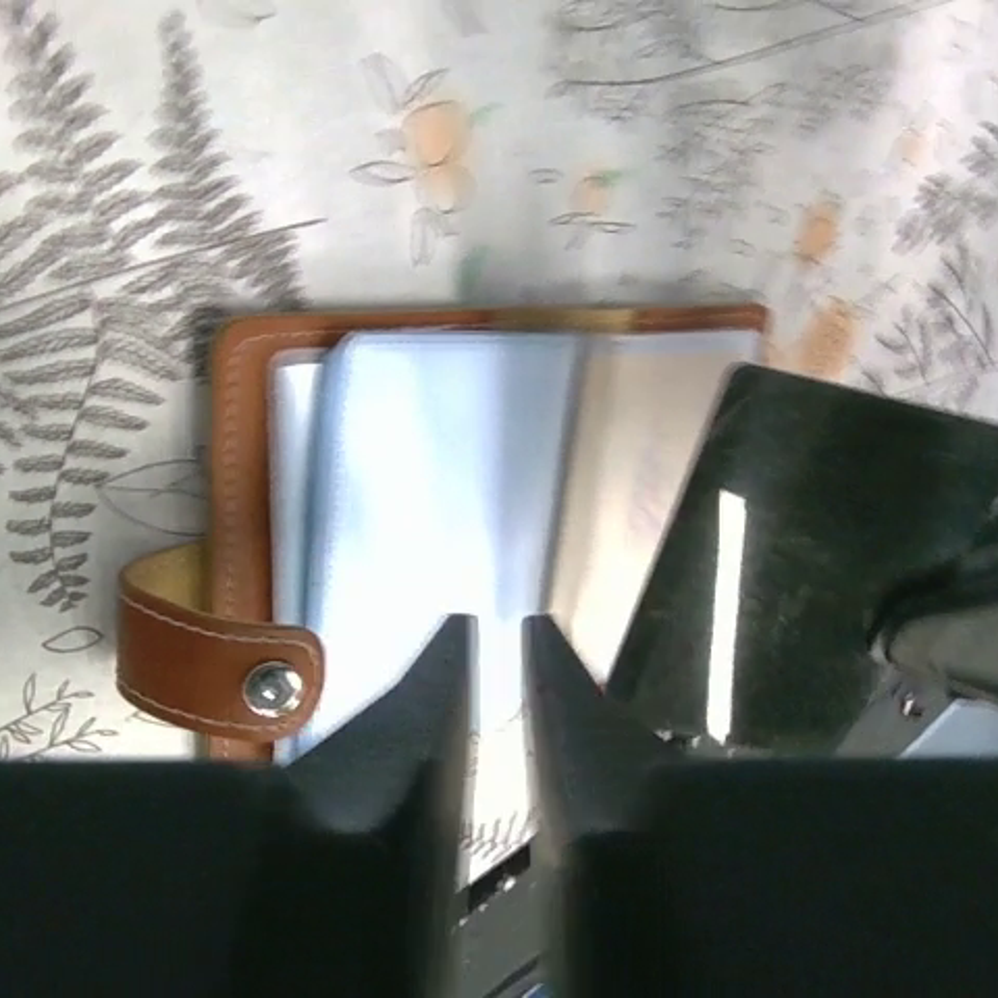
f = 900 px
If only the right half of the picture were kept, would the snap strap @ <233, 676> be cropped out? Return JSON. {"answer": "yes"}
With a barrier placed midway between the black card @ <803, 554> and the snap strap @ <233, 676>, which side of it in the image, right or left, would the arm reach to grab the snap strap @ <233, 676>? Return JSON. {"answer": "left"}
